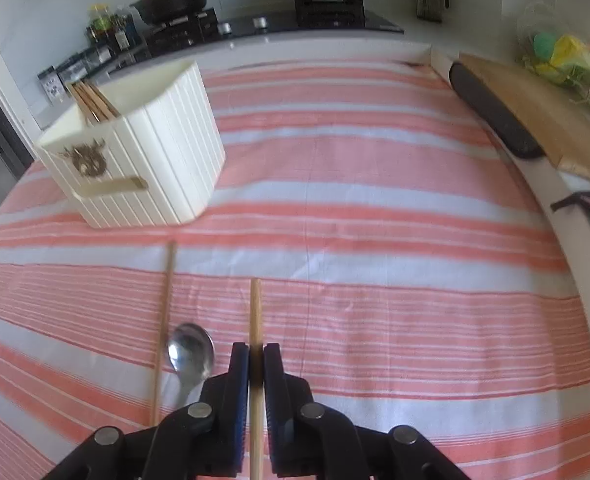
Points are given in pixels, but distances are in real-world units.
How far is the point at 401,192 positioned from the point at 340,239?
0.09m

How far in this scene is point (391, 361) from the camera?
17.9 cm

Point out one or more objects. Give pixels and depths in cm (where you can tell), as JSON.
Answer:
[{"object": "chopsticks", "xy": [256, 319]}, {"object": "spoon", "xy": [190, 356], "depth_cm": 17.5}]

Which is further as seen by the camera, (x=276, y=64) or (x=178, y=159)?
(x=276, y=64)

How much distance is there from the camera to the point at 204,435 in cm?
6.0

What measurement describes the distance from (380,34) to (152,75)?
1.664 ft

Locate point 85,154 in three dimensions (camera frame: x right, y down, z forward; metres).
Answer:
(-0.171, -0.078, 0.200)

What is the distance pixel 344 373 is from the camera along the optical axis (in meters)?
0.18

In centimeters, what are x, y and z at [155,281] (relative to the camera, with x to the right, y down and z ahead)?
(-11.8, 3.4, 23.4)

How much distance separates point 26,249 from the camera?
28.3 cm

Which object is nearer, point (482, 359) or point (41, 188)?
point (482, 359)

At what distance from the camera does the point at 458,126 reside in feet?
1.17

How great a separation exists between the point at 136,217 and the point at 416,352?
0.27 m

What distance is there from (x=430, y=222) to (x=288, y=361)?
0.17m

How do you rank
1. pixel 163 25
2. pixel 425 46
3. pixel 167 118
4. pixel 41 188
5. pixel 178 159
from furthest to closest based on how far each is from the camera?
pixel 163 25 > pixel 425 46 > pixel 41 188 > pixel 178 159 > pixel 167 118

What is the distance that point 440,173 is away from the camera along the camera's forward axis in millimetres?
291

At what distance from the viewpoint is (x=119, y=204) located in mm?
250

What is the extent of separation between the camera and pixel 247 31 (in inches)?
23.18
